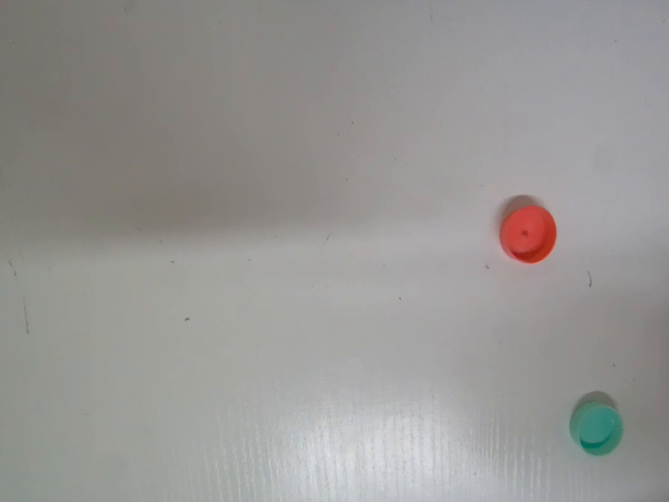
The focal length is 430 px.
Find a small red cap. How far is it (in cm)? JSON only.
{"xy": [528, 229], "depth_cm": 21.2}
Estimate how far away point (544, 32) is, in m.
0.20
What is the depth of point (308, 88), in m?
0.19
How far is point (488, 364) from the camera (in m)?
0.22
